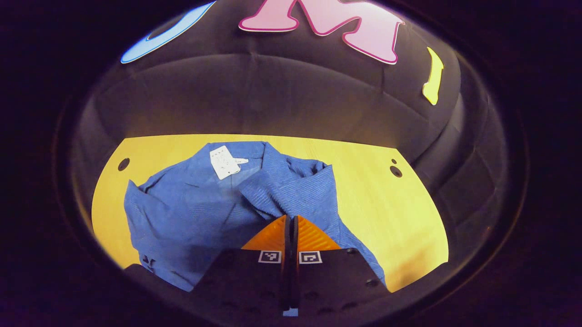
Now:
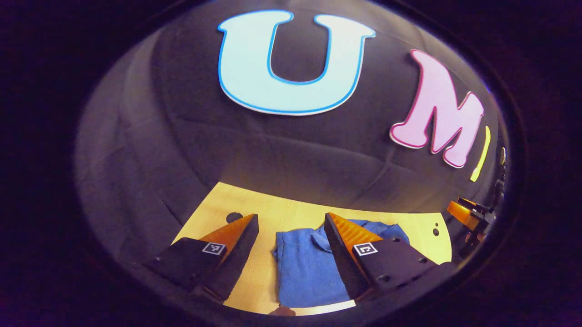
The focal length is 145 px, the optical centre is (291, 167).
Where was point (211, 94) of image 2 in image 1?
out of view
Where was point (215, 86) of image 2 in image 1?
out of view
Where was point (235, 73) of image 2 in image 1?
out of view
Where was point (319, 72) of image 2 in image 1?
out of view
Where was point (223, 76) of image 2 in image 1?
out of view
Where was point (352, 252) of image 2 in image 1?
on the gripper
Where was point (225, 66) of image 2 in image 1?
out of view
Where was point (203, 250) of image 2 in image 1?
on the gripper
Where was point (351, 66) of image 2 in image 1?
out of view
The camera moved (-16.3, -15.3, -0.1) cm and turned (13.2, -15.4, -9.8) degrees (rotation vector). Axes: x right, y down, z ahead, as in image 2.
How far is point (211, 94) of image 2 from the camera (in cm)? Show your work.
Match in image 1: out of view, so can't triangulate
Depth ≈ 21.7 cm
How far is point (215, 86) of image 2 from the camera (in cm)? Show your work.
Match in image 1: out of view, so can't triangulate
Depth ≈ 20.5 cm
